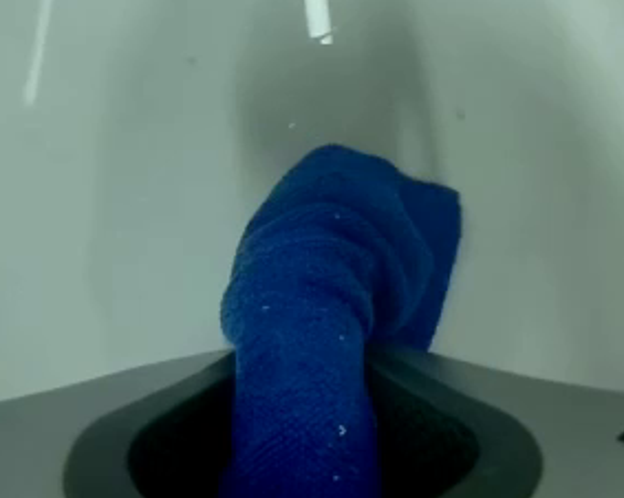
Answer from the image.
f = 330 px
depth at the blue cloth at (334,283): 3.9 inches
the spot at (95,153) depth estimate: 3.8 inches
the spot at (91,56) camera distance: 3.7 inches
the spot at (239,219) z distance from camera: 4.0 inches
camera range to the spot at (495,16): 4.0 inches
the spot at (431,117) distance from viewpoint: 4.1 inches
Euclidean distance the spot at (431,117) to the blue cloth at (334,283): 2.5 inches
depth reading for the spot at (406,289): 4.6 inches
